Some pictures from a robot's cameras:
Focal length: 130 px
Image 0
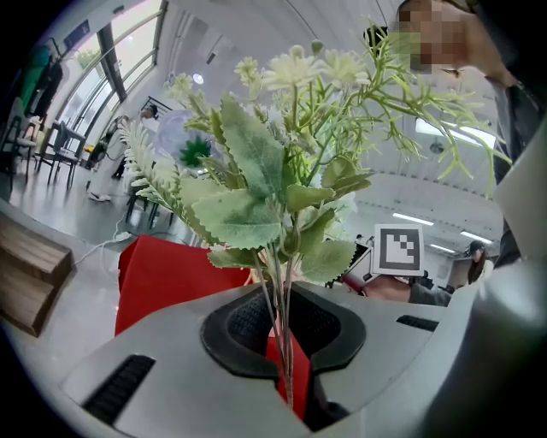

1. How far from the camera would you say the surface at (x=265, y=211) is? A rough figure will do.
9cm
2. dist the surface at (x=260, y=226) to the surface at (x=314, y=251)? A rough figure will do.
5cm
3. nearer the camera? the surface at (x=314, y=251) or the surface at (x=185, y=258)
the surface at (x=314, y=251)
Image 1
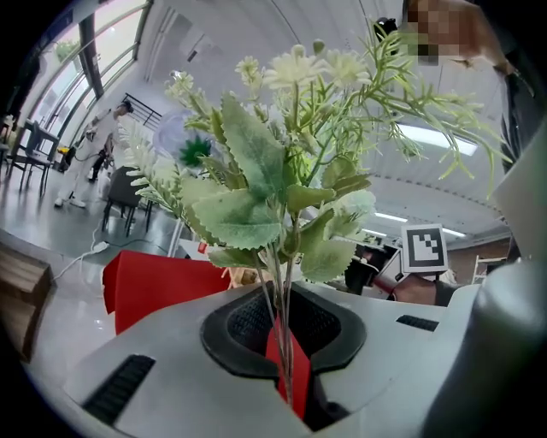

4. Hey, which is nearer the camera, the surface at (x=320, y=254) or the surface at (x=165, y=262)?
the surface at (x=320, y=254)
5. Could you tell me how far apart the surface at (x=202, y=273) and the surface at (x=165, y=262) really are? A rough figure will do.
16cm
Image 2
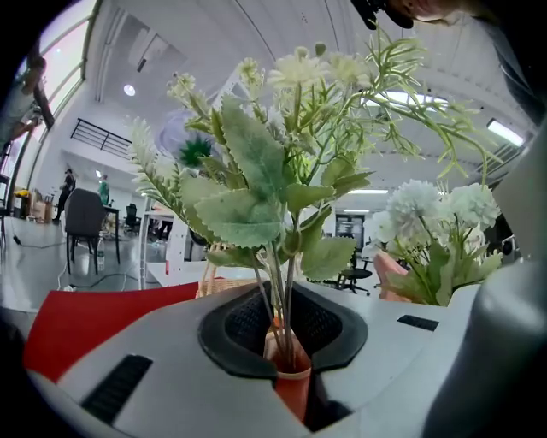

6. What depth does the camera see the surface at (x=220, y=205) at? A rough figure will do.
8cm
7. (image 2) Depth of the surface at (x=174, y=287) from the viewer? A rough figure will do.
33cm
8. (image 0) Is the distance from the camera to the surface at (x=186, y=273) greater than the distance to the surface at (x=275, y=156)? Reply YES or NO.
YES
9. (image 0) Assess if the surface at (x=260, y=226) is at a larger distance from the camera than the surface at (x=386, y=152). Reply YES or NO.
NO
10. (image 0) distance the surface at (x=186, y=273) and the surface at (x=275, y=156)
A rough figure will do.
40cm
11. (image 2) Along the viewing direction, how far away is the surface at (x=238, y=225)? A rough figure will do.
9cm
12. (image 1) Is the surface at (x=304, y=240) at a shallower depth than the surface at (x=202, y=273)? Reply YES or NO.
YES
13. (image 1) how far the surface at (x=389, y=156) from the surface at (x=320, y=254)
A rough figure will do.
278cm
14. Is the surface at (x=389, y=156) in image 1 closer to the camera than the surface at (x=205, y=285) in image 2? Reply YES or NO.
NO
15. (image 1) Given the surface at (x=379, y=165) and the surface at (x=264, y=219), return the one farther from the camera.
the surface at (x=379, y=165)
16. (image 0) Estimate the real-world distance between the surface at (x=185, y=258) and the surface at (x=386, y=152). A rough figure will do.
292cm
